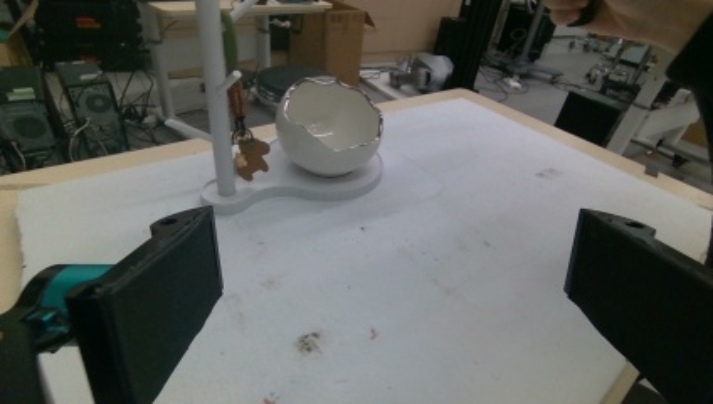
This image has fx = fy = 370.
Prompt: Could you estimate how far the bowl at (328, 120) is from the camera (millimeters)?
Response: Estimated at 508 mm.

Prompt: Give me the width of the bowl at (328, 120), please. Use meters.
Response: 0.129 m wide.

